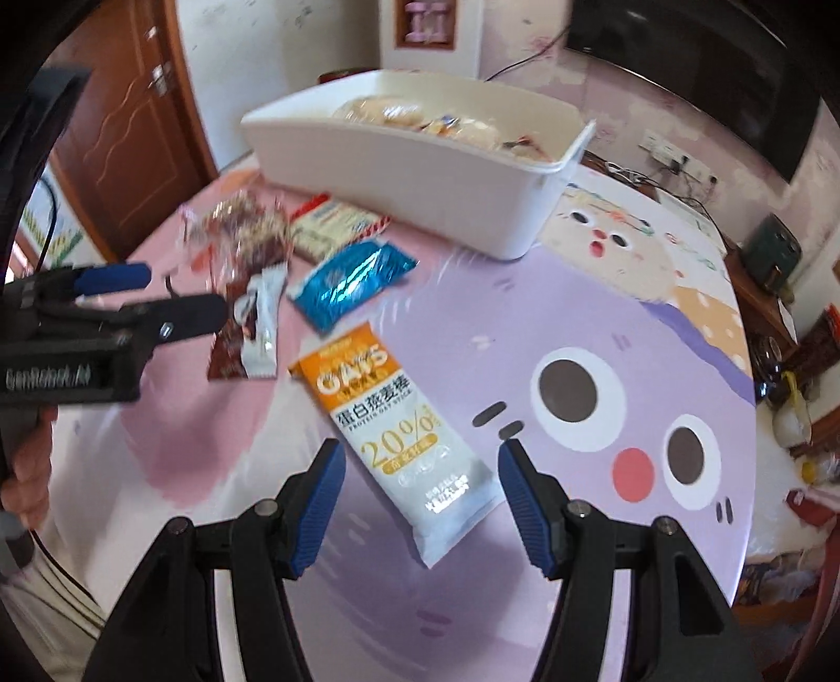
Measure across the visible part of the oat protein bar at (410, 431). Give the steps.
True size ≈ 4.1 cm
Edge pixels: (364, 464), (437, 413)
Apparent size = sqrt((437 - 364)^2 + (464 - 413)^2) = 89 px
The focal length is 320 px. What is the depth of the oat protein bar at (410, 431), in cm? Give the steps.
Distance from the camera = focal length * true size / apparent size = 320 * 4.1 / 89 = 14.7 cm
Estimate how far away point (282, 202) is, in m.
0.269
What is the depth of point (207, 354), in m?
0.182
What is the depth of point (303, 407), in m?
0.167
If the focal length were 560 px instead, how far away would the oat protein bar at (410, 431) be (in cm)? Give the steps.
Distance from the camera = focal length * true size / apparent size = 560 * 4.1 / 89 = 25.8 cm
